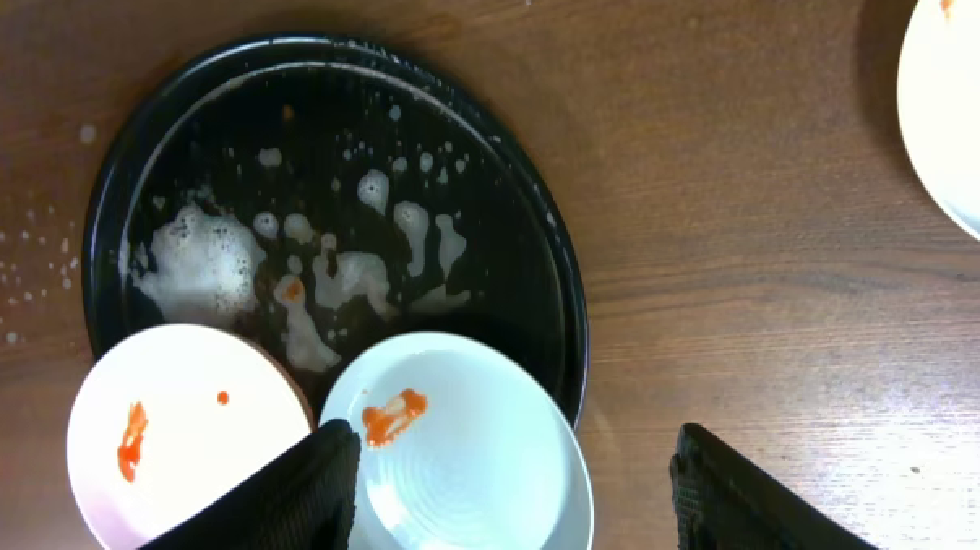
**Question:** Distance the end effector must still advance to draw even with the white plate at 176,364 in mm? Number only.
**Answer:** 233

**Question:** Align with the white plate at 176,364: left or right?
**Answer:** left

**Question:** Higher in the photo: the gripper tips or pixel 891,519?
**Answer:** the gripper tips

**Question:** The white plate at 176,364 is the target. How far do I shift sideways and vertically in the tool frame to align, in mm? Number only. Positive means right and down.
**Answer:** [-240, 153]

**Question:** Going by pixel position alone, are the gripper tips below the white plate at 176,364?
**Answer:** yes

